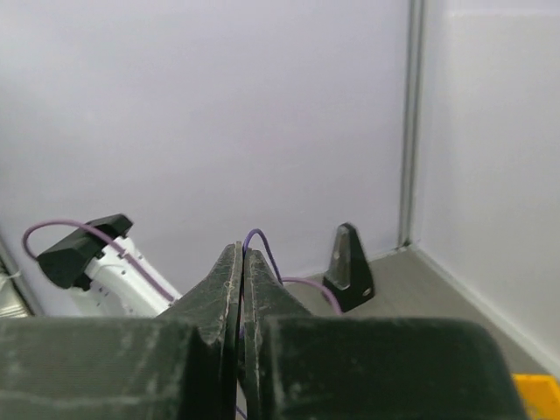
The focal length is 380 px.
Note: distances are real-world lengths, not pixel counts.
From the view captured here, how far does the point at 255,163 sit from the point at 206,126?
149 mm

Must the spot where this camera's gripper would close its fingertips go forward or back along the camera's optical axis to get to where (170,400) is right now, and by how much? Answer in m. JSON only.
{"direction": "back", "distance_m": 0.115}

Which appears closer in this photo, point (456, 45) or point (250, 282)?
point (250, 282)

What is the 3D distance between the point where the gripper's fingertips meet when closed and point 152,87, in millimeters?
721

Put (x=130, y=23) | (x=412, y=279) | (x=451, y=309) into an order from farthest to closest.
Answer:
(x=412, y=279) > (x=451, y=309) > (x=130, y=23)

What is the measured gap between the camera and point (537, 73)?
0.65 metres

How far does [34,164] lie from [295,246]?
0.66m

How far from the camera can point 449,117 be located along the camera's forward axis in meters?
0.87

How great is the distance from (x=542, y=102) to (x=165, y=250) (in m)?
0.83

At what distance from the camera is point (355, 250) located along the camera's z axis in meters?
0.86

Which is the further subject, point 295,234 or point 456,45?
point 295,234

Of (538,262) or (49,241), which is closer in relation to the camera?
(538,262)

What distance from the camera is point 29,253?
2.416 feet

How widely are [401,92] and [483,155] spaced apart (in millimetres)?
255

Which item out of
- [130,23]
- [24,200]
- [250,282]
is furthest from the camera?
[24,200]

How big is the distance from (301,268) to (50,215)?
0.66 metres

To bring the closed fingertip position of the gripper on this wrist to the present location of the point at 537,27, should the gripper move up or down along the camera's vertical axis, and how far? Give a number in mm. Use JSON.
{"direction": "up", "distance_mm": 309}

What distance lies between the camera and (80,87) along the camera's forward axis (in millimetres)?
726

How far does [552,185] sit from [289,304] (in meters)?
0.74

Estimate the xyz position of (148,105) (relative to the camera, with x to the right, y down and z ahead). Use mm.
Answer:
(-279, -221, 780)

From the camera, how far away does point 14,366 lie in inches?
1.17

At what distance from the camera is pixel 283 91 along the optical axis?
855 millimetres

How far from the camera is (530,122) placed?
2.245ft

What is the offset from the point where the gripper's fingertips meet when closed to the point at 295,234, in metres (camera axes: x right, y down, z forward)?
(0.054, 0.051, 0.890)

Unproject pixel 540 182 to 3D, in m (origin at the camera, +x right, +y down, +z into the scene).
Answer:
(0.455, -0.048, 0.695)

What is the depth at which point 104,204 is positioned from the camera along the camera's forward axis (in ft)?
2.77

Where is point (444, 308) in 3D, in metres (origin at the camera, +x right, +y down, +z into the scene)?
(0.376, 0.226, 0.894)
